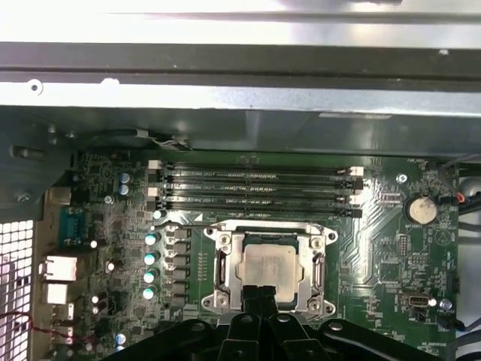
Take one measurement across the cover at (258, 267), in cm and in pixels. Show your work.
Real span ≈ 8.2 cm
Edges: (215, 265), (324, 270)
Span in the image = √((324 − 215)² + (270 − 265)²) = 109 px
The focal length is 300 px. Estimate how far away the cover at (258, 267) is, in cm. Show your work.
Depth = focal length × real span / span in the image = 300 × 8.2 / 109 = 22.6 cm
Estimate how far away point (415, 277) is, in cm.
22.6
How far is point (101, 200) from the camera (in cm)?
23.8
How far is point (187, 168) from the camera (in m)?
0.233
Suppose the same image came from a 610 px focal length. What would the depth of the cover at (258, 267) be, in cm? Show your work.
Depth = focal length × real span / span in the image = 610 × 8.2 / 109 = 45.9 cm
